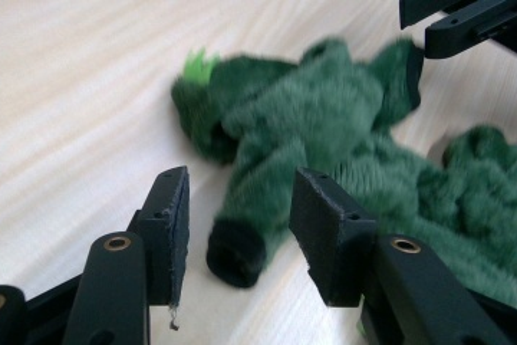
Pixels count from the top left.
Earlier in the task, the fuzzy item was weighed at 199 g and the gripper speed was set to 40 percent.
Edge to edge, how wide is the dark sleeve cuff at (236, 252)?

About 0.026 m.

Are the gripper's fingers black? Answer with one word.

Yes

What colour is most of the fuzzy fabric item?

Most of the fuzzy fabric item is dark green.

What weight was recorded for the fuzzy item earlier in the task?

It was 199 g.

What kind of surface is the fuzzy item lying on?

It is lying on a pale surface with a wood-grain look.

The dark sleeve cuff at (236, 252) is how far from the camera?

About 0.141 m.

